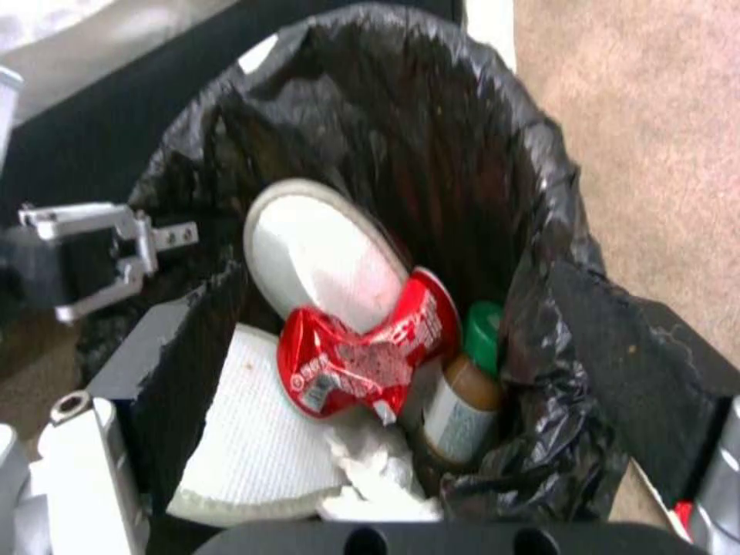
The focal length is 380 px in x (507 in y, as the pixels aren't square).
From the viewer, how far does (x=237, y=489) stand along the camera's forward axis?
0.228m

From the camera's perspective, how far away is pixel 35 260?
173mm

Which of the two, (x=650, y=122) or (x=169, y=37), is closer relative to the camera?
(x=169, y=37)

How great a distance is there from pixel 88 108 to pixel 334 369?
1.130ft

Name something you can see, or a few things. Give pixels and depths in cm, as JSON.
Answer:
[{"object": "crushed red can", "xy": [361, 351], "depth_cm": 26.5}]

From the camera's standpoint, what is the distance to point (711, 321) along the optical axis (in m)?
0.494

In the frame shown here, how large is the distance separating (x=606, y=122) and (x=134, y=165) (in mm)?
746

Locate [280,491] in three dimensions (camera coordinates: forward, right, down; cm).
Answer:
(24.4, -6.0, 10.5)

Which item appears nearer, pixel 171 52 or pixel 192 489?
pixel 192 489

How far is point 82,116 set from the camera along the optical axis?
38.6cm

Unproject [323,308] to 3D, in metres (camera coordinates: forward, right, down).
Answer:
(0.278, -0.036, 0.018)

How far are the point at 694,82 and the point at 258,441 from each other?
0.850m

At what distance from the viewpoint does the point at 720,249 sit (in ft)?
1.750

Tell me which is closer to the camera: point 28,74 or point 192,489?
point 192,489

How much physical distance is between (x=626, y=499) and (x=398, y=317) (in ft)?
1.153

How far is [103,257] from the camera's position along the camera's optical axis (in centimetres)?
19.2

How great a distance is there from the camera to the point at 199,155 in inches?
9.54

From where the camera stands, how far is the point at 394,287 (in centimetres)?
28.3
